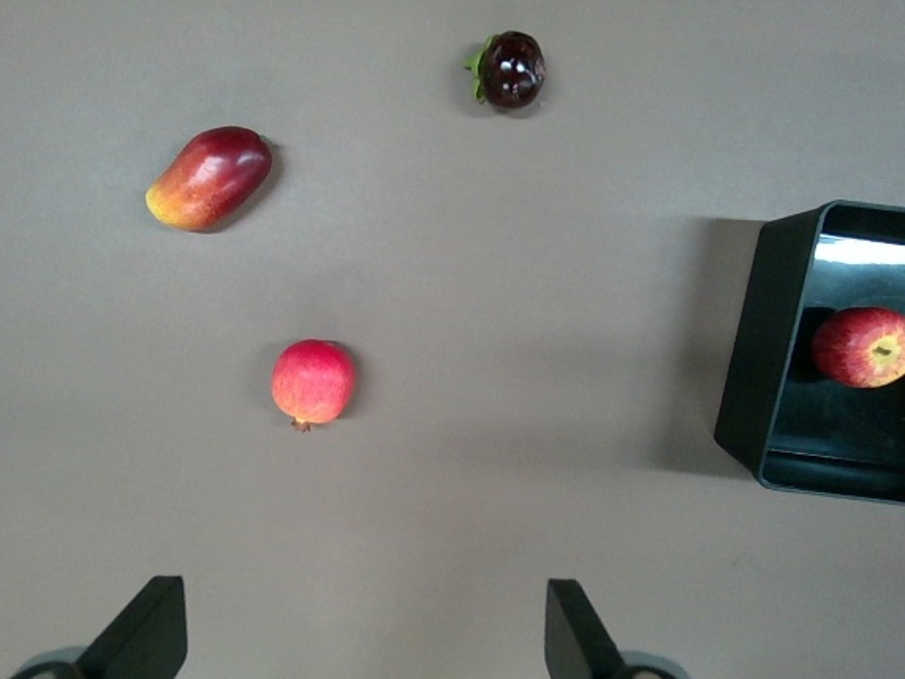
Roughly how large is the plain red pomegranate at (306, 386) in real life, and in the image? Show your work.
True span ~ 7.9 cm
Opposite edges: (280, 407), (348, 354)
Span in the image = sqrt((348 - 280)**2 + (407 - 354)**2) = 86 px
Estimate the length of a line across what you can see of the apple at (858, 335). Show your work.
True span ~ 7.1 cm
Opposite edges: (858, 307), (858, 386)
Span in the image = 386 - 307 = 79 px
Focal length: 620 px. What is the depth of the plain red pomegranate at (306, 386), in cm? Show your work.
Depth = focal length * true span / span in the image = 620 * 7.9 / 86 = 57.0 cm
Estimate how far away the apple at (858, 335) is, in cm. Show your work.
Depth = focal length * true span / span in the image = 620 * 7.1 / 79 = 55.7 cm
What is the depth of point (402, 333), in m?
0.608
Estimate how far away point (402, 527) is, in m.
0.647
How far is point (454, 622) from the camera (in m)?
0.667
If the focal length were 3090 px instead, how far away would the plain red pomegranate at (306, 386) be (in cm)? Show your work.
Depth = focal length * true span / span in the image = 3090 * 7.9 / 86 = 283.8 cm
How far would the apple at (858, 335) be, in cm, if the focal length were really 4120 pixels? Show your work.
Depth = focal length * true span / span in the image = 4120 * 7.1 / 79 = 370.3 cm
